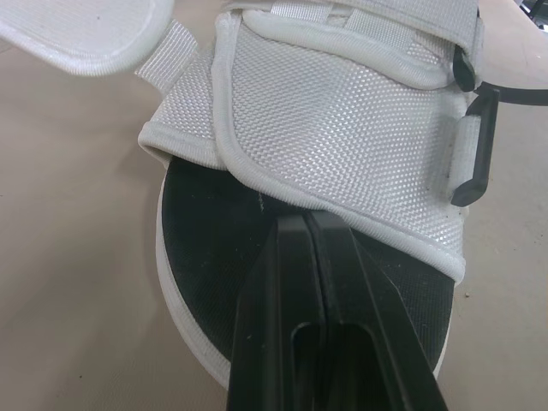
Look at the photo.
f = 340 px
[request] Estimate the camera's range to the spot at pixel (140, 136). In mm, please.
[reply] 112 millimetres
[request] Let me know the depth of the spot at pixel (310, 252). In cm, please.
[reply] 6.6 centimetres
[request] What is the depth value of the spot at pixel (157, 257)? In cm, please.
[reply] 10.1 centimetres
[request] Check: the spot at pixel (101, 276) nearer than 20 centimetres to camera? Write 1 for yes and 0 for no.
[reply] 1
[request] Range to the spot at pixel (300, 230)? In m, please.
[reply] 0.073 metres
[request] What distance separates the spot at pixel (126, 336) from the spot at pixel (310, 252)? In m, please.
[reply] 0.060 metres
